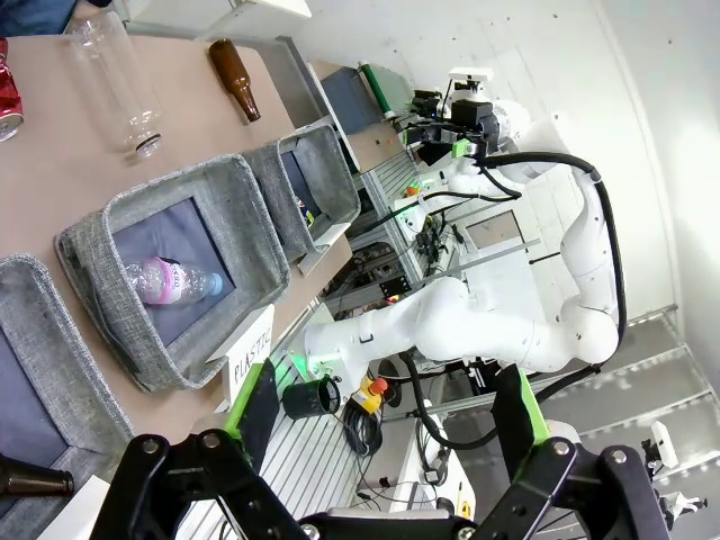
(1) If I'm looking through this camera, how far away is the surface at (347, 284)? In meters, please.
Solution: 2.266
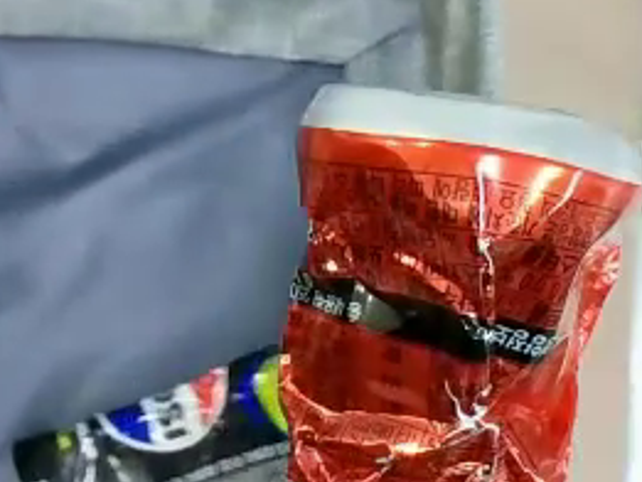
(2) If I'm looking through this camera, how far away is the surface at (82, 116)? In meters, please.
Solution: 0.350
